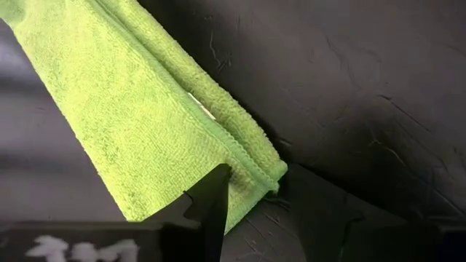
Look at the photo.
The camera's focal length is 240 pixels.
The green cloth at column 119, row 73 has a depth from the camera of 5.7 in.
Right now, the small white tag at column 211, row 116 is 1.4 in from the gripper tips.
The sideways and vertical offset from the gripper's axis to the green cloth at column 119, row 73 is 3.2 in left and 1.5 in up.
